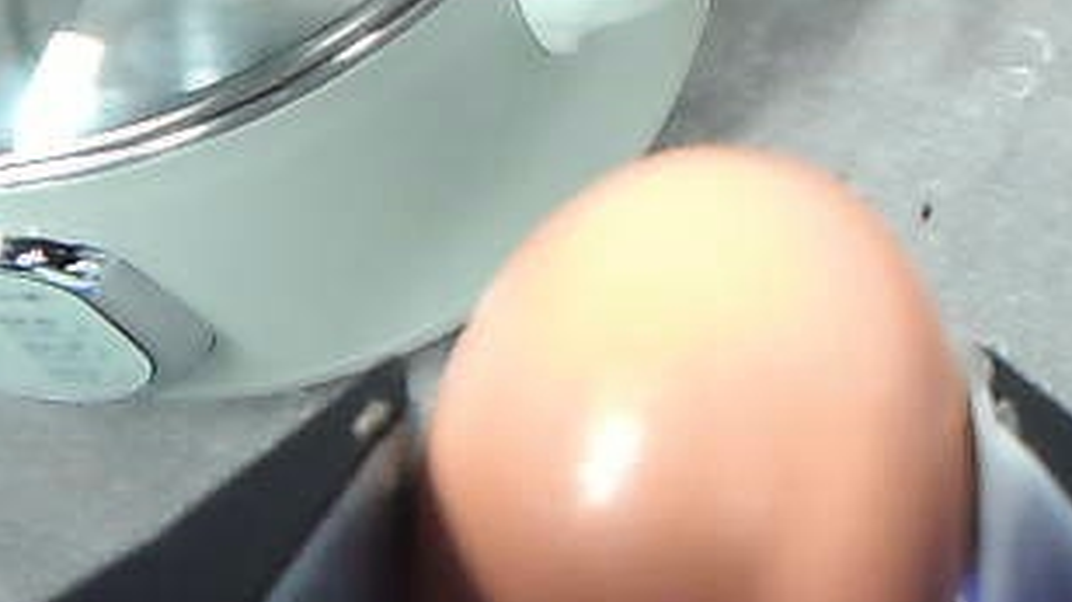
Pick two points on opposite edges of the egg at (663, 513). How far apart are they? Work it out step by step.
True span ≈ 4.0 cm
Endpoints: (419, 513), (969, 513)
Span in the image = 969 − 419 = 550 px
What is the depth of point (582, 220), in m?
0.121
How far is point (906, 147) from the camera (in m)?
0.412
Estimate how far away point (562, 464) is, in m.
0.105
